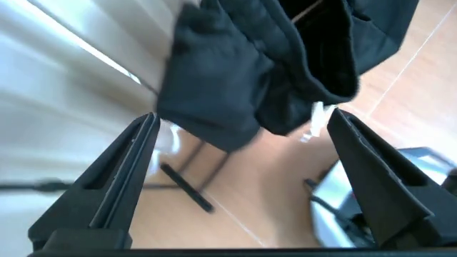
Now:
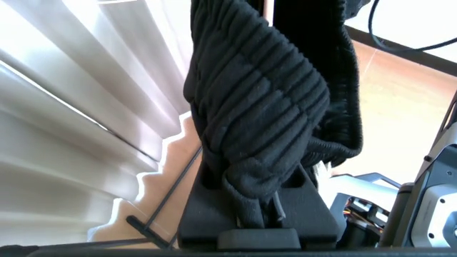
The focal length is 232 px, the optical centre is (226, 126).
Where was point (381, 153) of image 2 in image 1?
[439, 125]
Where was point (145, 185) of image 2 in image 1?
[179, 139]
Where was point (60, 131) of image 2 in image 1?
[95, 83]
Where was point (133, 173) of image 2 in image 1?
[167, 125]
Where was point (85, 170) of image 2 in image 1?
[121, 121]
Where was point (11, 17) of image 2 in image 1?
out of view
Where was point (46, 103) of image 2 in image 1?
[80, 55]
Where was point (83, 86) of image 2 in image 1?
[114, 38]
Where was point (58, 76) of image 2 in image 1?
[88, 27]
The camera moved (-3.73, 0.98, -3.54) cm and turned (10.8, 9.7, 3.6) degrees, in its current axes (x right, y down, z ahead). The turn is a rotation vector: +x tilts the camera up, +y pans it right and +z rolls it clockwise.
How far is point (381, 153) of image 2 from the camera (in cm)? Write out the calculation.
In image 1: (439, 125)
Lens distortion: small
Without the rotation = (439, 125) rotated by (-10.8, -9.7, -3.6) degrees = (378, 156)
Shift in x = 378 - 381 = -3 px, too small to triangulate
Estimated depth: about 129.1 cm
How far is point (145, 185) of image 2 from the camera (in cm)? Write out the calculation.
In image 1: (179, 139)
Lens distortion: small
Without the rotation = (179, 139) rotated by (-10.8, -9.7, -3.6) degrees = (136, 190)
Shift in x = 136 - 145 = -9 px, too small to triangulate
Estimated depth: about 134.7 cm
